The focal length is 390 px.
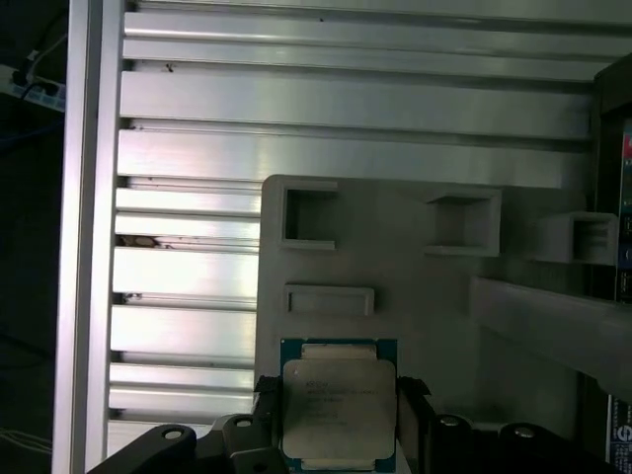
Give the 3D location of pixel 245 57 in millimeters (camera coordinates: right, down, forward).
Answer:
(-47, -123, 260)

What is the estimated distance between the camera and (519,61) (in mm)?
261

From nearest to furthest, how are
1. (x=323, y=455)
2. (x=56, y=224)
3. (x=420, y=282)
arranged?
(x=323, y=455) → (x=420, y=282) → (x=56, y=224)

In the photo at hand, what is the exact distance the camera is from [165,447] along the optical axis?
9.2cm

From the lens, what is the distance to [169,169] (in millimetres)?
260

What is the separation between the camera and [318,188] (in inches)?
8.65

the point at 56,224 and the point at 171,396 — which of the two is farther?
the point at 56,224

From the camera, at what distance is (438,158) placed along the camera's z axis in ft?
0.856

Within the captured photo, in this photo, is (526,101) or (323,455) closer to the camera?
(323,455)

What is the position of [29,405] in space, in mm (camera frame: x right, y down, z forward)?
(-790, 450, 1063)

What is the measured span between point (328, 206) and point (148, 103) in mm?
139

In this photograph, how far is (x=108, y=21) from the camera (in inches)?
10.13

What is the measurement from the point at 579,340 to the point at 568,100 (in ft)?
0.622

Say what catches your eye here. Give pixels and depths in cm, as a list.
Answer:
- slatted aluminium table [346, 100]: 26.1 cm
- cpu [340, 409]: 14.2 cm

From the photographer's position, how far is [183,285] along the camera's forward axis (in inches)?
10.31

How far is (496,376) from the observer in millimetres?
258

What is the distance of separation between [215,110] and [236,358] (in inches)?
6.59

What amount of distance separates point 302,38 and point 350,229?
0.132m
